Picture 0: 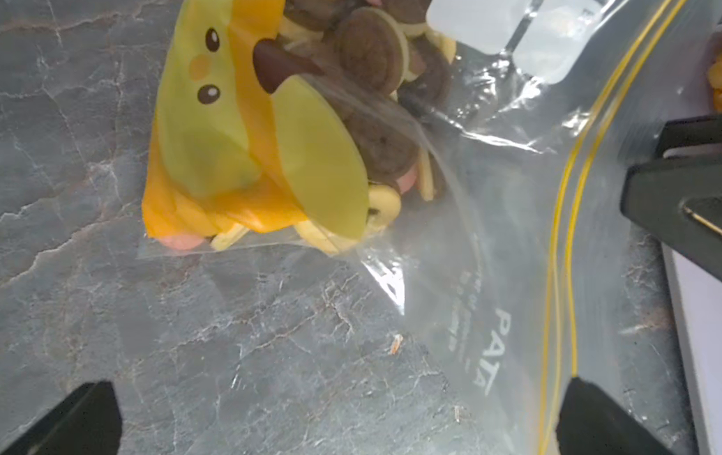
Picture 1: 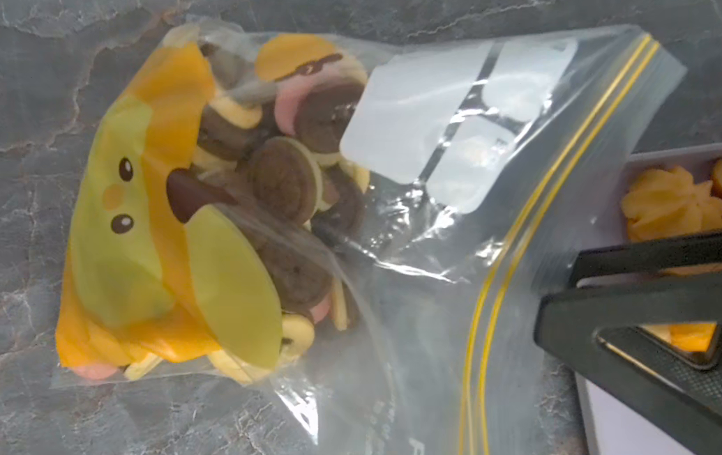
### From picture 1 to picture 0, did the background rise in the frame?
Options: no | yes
yes

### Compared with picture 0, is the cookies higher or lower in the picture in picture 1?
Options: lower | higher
lower

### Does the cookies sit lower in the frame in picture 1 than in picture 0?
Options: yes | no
yes

